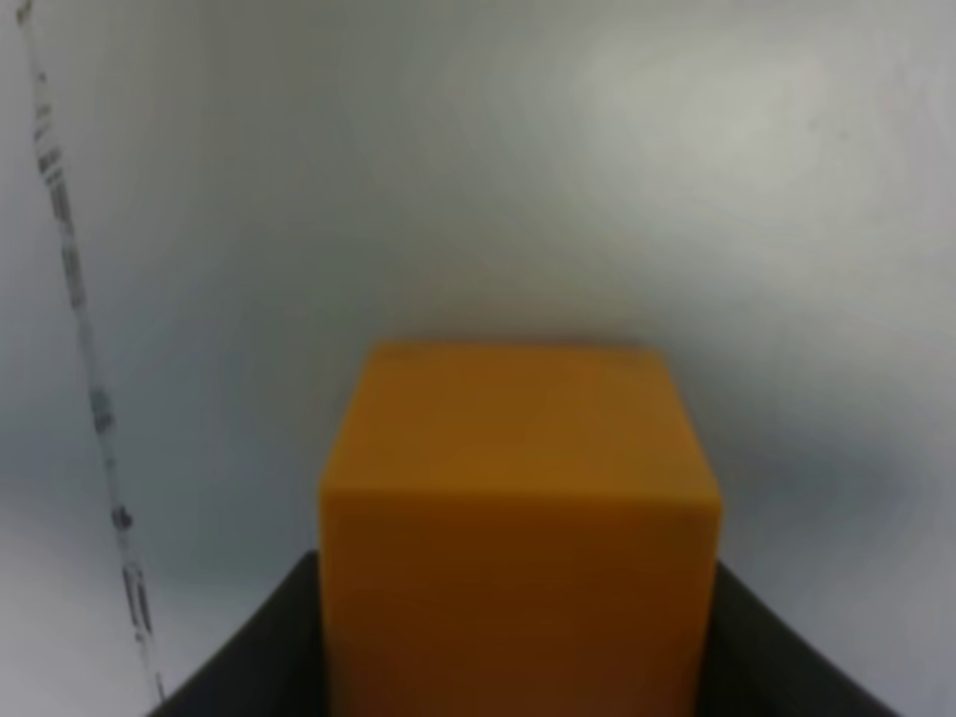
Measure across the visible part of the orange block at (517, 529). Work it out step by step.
True size ≈ 4.0 cm
Edges: (321, 529), (719, 529)
Size in the image = 719 − 321 = 398 px
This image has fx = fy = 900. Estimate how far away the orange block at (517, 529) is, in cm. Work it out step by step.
Depth = focal length × true size ÷ size in the image = 900 × 4.0 ÷ 398 = 9.0 cm
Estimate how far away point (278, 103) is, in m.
0.116
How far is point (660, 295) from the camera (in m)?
0.124
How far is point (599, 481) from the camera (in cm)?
9.1
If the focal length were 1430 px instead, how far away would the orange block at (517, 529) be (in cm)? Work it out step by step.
Depth = focal length × true size ÷ size in the image = 1430 × 4.0 ÷ 398 = 14.4 cm
